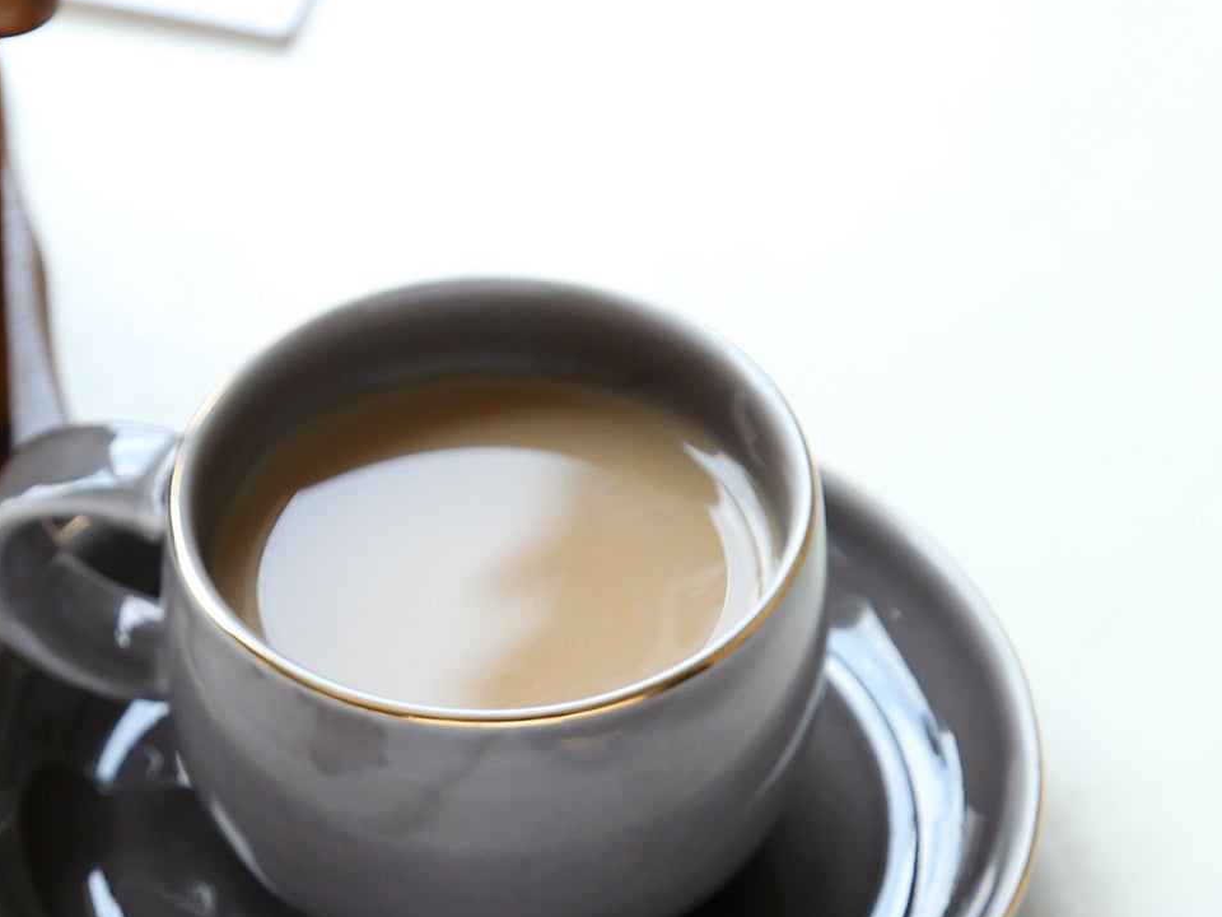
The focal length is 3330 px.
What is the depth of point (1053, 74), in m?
0.616
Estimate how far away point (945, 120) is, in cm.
60.7
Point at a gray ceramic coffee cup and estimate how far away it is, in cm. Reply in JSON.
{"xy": [396, 767], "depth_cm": 40.1}
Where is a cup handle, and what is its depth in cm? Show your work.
Position in the image: (57, 577)
Edge pixels: (77, 427), (78, 687)
Size in pixels = √((78 - 77)² + (687 - 427)²) = 260 px
Actual size ≈ 3.5 cm
Distance = focal length · actual size / size in pixels = 3330 · 3.5 / 260 = 44.8 cm
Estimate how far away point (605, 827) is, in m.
0.407
